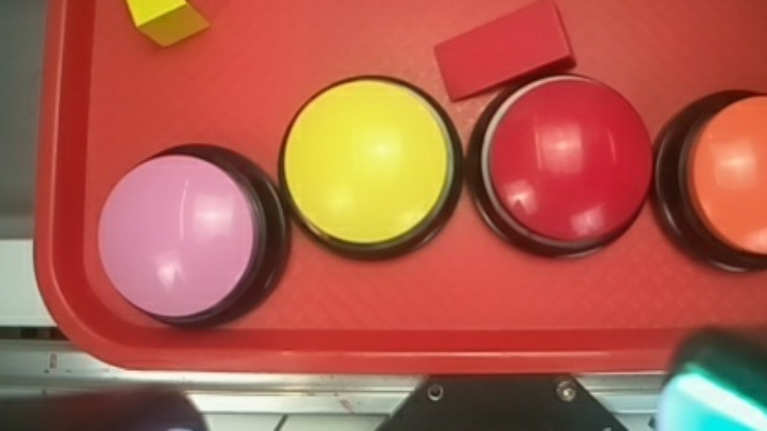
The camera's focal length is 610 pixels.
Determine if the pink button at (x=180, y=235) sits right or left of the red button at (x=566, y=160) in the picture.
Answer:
Left.
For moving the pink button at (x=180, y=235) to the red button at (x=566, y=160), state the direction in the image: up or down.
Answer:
Up.
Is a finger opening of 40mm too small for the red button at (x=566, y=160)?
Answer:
Yes.
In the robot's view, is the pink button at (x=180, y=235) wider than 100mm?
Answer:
No.
